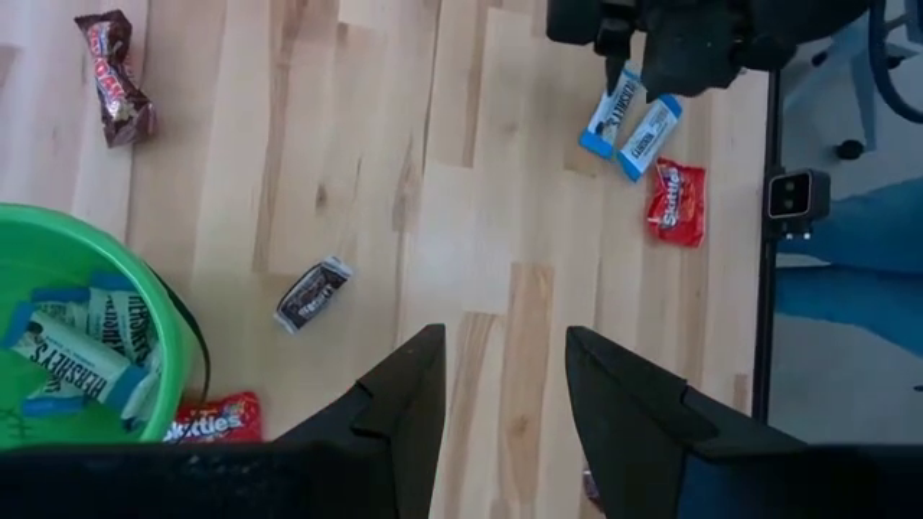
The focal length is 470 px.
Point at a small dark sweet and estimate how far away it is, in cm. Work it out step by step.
Location: (306, 300)
Endpoints: (282, 323), (342, 263)
Apparent span = sqrt((342 - 282)^2 + (323 - 263)^2) = 85 px
Real span: about 6.7 cm
Depth = focal length * real span / apparent span = 470 * 6.7 / 85 = 37.0 cm
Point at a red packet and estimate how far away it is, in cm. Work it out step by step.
Location: (678, 201)
Endpoints: (676, 163), (676, 242)
Apparent span = 242 - 163 = 79 px
Real span: about 7.8 cm
Depth = focal length * real span / apparent span = 470 * 7.8 / 79 = 46.4 cm
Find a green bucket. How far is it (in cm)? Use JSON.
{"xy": [65, 257], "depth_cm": 29.5}
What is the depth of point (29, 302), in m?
0.31
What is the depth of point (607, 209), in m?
0.45
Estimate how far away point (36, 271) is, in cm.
30.1
